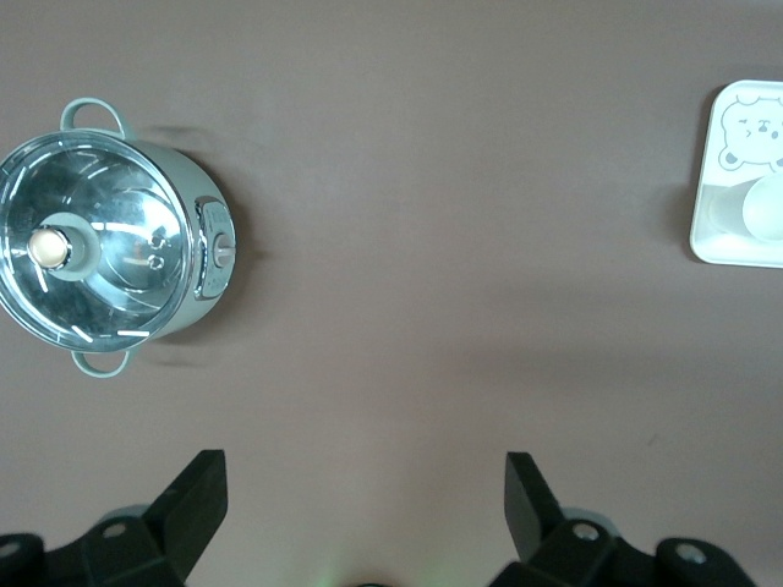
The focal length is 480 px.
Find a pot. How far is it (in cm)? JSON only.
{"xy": [118, 239], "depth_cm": 56.8}
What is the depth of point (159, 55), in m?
0.604
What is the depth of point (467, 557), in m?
0.693
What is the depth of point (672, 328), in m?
0.625
